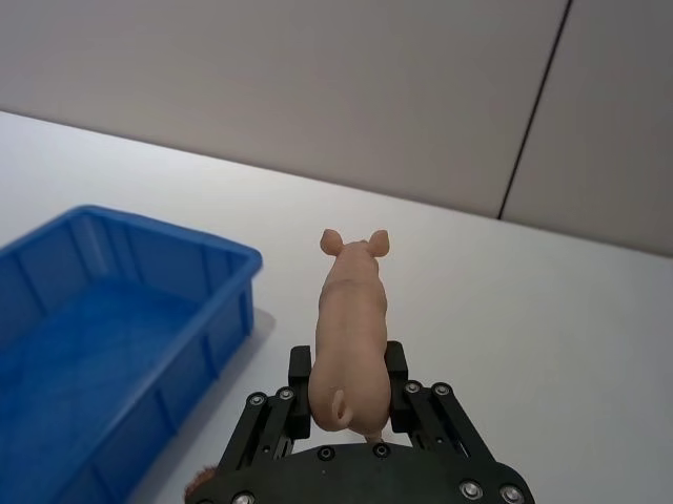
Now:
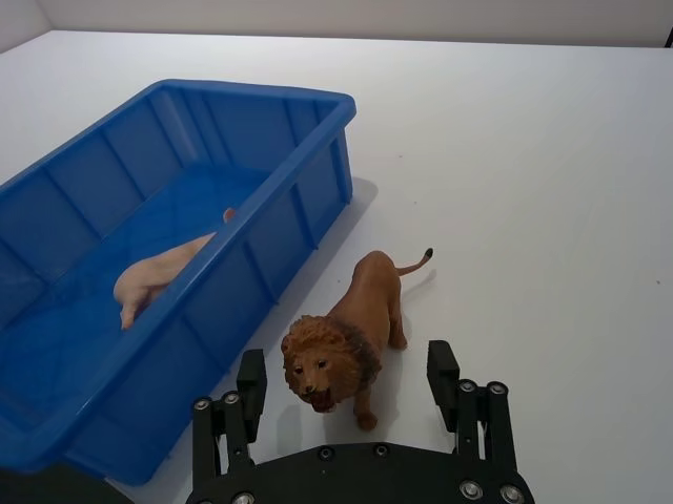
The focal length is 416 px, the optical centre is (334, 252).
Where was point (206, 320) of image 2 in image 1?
[110, 463]
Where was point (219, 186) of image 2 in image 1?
[127, 306]
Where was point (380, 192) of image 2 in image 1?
[278, 324]
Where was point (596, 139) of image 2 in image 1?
[448, 292]
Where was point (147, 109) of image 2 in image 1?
[65, 231]
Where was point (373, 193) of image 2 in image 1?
[272, 325]
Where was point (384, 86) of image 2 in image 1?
[288, 221]
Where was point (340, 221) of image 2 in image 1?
[240, 352]
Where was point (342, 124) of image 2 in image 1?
[250, 277]
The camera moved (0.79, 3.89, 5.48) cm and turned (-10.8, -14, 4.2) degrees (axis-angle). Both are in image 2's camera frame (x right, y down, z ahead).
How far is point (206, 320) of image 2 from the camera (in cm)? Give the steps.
In image 1: (110, 463)
Lens distortion: small
With the camera's turn undone = (110, 463) rotated by (10.8, 14, -4.2) degrees = (249, 369)
Disparity in y = 369 - 320 = 49 px
Pixels from centre = 369 - 252 = 117 px
Depth = (focal length · move down - pixels from centre · move ahead) / disparity = (416 · 3.89 - 117 · 5.48) / 49 = (1618.24 - 641.16) / 49 = 977.08 / 49 = 19.9 cm
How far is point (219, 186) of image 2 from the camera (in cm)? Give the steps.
In image 1: (127, 306)
Lens distortion: small
With the camera's turn undone = (127, 306) rotated by (10.8, 14, -4.2) degrees = (245, 236)
Disparity in y = 236 - 186 = 50 px
Pixels from centre = 236 - 252 = -16 px
Depth = (focal length · move down - pixels from centre · move ahead) / disparity = (416 · 3.89 - (-16) · 5.48) / 50 = (1618.24 - (-87.68)) / 50 = 1705.92 / 50 = 34.1 cm
